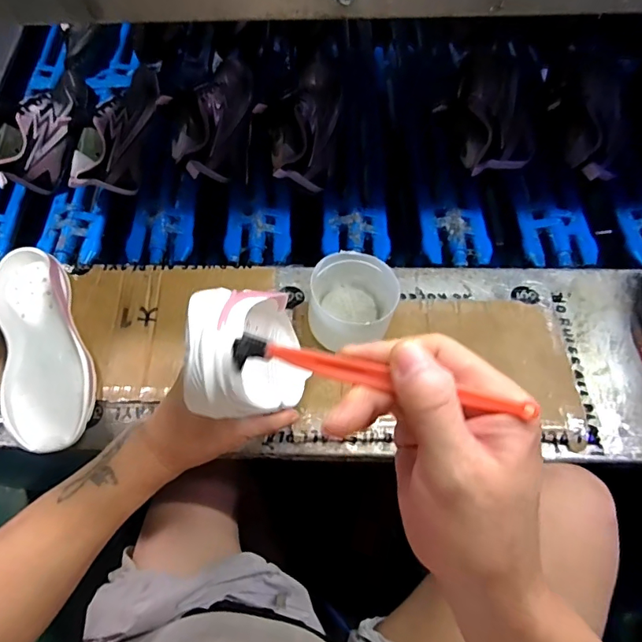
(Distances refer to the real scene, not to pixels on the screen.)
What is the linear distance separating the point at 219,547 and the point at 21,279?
0.410 meters

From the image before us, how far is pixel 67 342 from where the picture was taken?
534 mm

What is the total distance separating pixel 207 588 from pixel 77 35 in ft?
2.961

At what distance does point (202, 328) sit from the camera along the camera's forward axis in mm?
262

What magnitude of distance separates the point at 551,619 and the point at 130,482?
301 mm

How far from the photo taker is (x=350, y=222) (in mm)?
677

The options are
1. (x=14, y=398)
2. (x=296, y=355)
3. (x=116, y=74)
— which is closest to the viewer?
(x=296, y=355)

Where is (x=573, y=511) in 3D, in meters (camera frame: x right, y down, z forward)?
(0.244, 0.186, 0.491)

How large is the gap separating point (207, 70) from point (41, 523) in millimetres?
754

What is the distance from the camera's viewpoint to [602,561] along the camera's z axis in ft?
1.579

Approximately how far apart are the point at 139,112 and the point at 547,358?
0.662 meters

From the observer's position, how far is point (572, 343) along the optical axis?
22.86 inches

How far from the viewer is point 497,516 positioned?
0.676 ft

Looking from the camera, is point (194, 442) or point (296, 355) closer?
point (296, 355)

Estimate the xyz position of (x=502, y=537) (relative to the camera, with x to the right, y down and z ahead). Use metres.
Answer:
(0.074, 0.090, 0.207)

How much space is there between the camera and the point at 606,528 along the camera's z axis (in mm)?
490

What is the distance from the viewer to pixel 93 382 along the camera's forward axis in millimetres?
518

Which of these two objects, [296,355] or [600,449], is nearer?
[296,355]

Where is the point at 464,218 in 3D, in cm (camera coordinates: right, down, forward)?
(20.2, -14.6, 69.4)

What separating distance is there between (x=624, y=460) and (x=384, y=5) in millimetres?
498

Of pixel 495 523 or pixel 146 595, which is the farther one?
pixel 146 595

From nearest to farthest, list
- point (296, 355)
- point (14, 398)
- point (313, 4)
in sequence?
point (296, 355), point (313, 4), point (14, 398)

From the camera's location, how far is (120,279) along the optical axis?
58.8 cm
